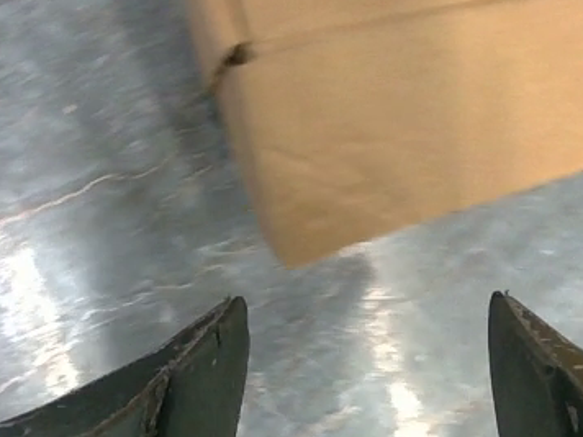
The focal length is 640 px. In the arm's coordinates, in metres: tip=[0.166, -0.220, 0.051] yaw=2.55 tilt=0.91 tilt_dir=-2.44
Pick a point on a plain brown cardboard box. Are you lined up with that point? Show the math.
Plain brown cardboard box: pixel (469, 18)
Where the gripper would land, going straight down: (321, 298)
Error right in the picture ≈ 0.019 m
Error up in the picture ≈ 0.066 m
Picture right, in the arm's axes = (cos(yaw), sin(yaw)) = (cos(2.55), sin(2.55)) = (-0.830, 0.558)
Picture up, in the arm's axes = (-sin(yaw), cos(yaw)) = (-0.558, -0.830)
Move = error right × picture right + error up × picture up = 0.019 × (-0.830, 0.558) + 0.066 × (-0.558, -0.830) = (-0.053, -0.044) m
Goal = tip + move = (0.166, -0.220) + (-0.053, -0.044) = (0.113, -0.264) m
Length of the move = √((-0.053)² + (-0.044)²) = 0.069 m
Lined up (within 0.02 m)? 0.069 ≥ 0.02, so no
